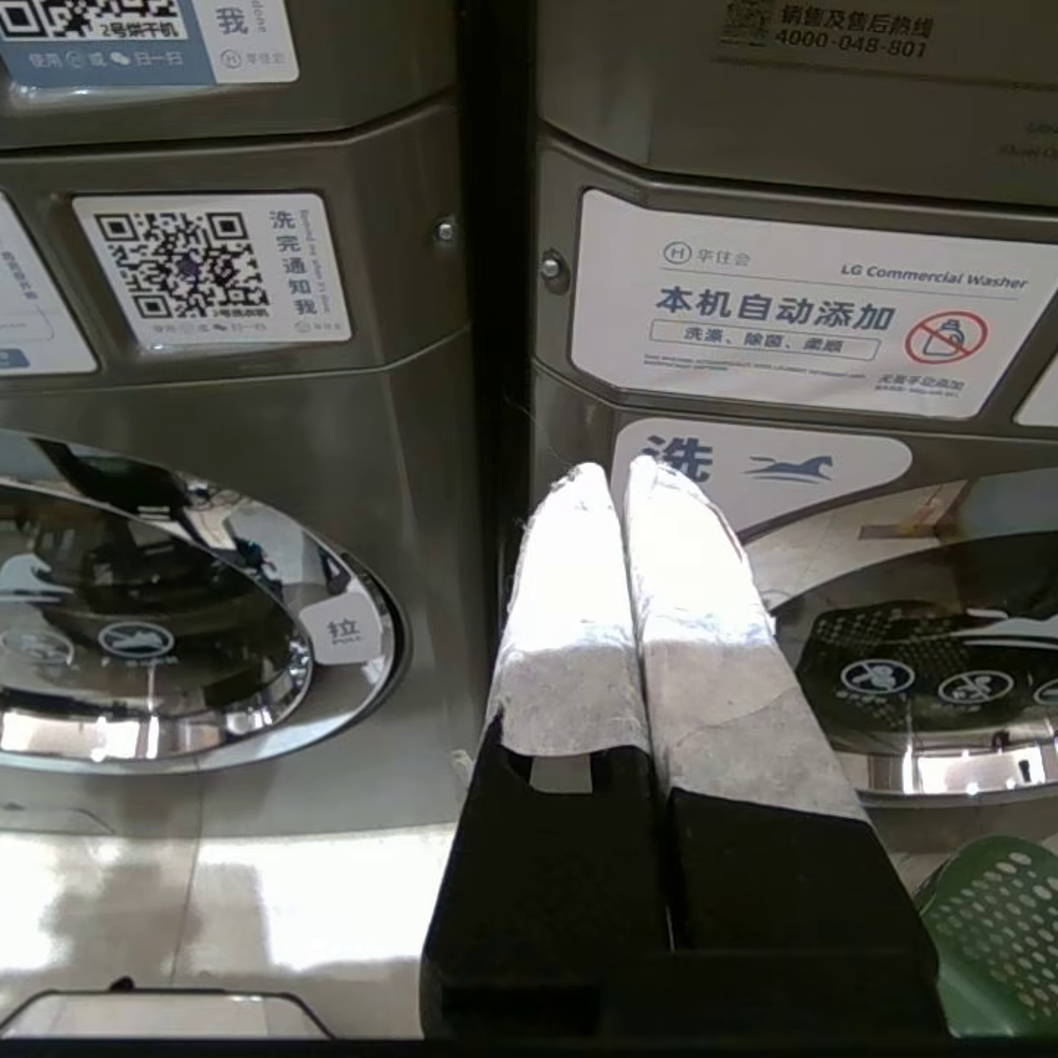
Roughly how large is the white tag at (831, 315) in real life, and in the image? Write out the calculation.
Real size ≈ 19.0 cm
Edges: (575, 285), (1025, 338)
Apparent size = sqrt((1025 - 575)^2 + (338 - 285)^2) = 453 px
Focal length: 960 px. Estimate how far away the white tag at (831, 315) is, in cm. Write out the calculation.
Distance = focal length * real size / apparent size = 960 * 19.0 / 453 = 40.3 cm
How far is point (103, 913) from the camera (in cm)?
112.0
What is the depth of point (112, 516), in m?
0.582
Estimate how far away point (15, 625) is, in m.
0.690
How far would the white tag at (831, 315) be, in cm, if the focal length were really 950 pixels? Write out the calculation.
Distance = focal length * real size / apparent size = 950 * 19.0 / 453 = 39.8 cm
